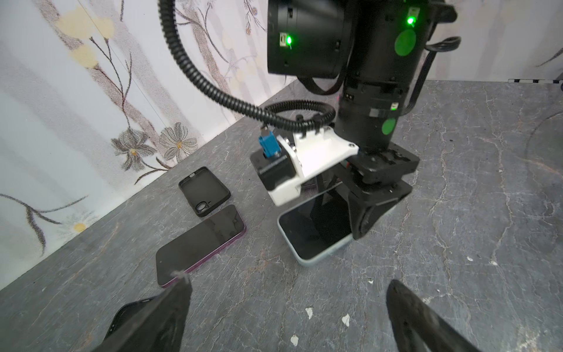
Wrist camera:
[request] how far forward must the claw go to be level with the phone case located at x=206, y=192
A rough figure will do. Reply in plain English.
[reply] Only counting the approach direction, the phone case located at x=206, y=192 is forward of the fingertip plane by 0.30 m.
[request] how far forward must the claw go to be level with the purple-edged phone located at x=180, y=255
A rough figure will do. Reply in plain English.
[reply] Only counting the approach direction, the purple-edged phone located at x=180, y=255 is forward of the fingertip plane by 0.17 m.
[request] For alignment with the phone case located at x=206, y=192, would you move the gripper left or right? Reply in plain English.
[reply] Relative to the end effector, the phone case located at x=206, y=192 falls on the left.
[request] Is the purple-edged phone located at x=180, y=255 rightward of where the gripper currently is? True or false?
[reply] false
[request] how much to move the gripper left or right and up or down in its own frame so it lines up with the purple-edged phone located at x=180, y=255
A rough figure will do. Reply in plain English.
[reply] To line the gripper up with the purple-edged phone located at x=180, y=255 in its own frame, it should move 0.17 m left and 0.17 m down.
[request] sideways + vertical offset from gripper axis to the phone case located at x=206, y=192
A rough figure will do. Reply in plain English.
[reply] In the gripper's frame, pointing the fingers straight at the phone case located at x=206, y=192 calls for a shift of 0.17 m left and 0.14 m down.
